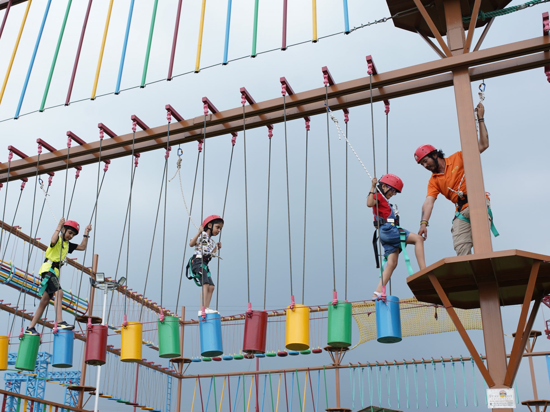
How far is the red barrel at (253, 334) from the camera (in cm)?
487.9
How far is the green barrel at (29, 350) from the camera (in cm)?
601.2
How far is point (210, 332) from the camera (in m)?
5.08
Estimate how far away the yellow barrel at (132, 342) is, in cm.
548.4
